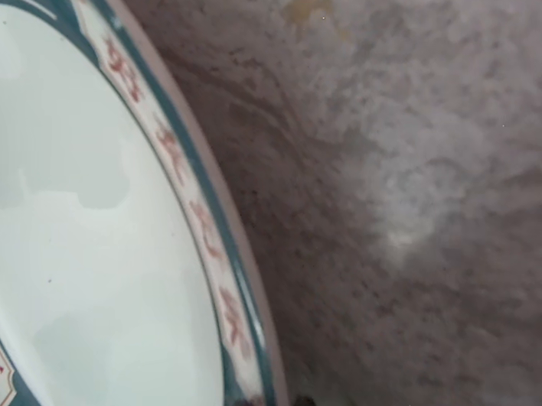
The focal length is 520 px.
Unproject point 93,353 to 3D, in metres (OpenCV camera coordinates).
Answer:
(-0.051, 0.039, 0.154)

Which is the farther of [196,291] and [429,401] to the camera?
[196,291]

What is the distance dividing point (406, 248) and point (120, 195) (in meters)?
0.07

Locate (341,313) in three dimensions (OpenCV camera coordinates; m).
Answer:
(0.012, 0.018, 0.095)

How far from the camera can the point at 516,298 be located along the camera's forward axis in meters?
0.07

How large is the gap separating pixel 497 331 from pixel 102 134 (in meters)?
0.08

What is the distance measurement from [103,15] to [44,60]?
1.66 inches

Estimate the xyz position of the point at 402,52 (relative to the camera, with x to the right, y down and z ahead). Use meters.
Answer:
(0.018, -0.020, 0.070)

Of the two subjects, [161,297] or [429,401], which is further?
[161,297]

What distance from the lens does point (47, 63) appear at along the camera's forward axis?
0.377 feet

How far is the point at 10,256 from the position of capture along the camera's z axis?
0.558 feet

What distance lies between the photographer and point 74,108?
4.56 inches

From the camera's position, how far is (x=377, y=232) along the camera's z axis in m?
0.08

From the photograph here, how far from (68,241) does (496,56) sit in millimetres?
117

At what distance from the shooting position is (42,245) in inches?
6.00

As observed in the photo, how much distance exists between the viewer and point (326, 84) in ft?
0.26

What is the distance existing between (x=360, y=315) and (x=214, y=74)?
0.156ft

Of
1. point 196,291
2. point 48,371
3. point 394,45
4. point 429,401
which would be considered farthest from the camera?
point 48,371

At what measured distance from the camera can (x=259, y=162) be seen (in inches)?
3.70

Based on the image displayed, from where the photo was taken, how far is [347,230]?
0.09m

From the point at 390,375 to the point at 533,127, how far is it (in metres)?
0.05

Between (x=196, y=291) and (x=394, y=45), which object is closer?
(x=394, y=45)

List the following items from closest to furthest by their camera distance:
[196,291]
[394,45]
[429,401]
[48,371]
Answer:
[394,45] → [429,401] → [196,291] → [48,371]
